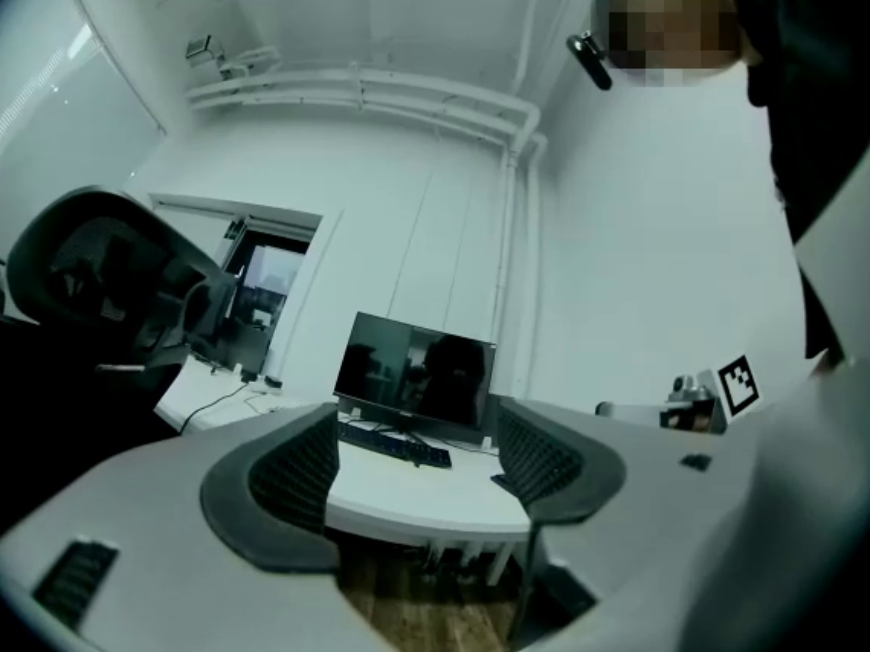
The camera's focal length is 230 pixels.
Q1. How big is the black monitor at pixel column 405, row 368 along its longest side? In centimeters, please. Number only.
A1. 60.6

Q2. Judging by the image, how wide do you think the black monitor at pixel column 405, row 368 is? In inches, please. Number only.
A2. 14.2

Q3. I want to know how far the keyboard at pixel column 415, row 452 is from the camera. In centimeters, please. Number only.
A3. 67.5

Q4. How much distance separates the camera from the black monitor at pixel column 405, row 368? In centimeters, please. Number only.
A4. 90.6

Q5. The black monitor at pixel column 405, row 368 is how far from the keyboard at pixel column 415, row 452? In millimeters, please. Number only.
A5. 326

